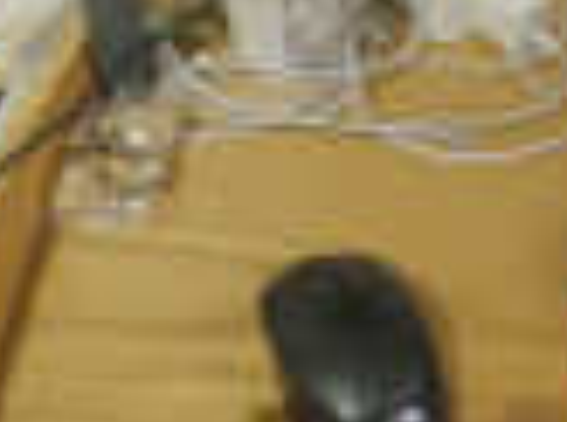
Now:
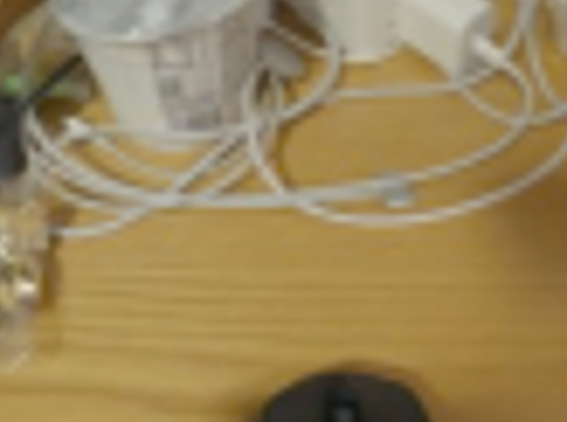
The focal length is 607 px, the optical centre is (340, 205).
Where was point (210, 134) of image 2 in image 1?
[318, 74]
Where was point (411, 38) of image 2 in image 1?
[481, 24]
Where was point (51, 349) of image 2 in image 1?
[169, 219]
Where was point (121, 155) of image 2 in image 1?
[240, 85]
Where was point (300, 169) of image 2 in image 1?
[386, 111]
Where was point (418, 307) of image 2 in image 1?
[469, 220]
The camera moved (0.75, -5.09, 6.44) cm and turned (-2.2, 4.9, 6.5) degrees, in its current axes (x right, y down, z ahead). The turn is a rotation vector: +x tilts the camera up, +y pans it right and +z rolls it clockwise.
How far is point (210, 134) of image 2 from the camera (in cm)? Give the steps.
In image 1: (318, 74)
Lens distortion: small
With the camera's turn undone = (318, 74) rotated by (2.2, -4.9, -6.5) degrees = (249, 55)
Parallax in y = 55 - 134 = -79 px
Pixels from centre = 55 - 205 = -150 px
Depth = (focal length * move down - pixels from centre * move ahead) / parallax = (607 * (-5.09) - (-150) * 6.44) / (-79) = (-3089.63 - (-966)) / (-79) = -2123.63 / (-79) = 26.9 cm
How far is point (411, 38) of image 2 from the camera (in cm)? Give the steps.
In image 1: (481, 24)
Lens distortion: too large to triangulate
Depth by eye ~ 30.9 cm
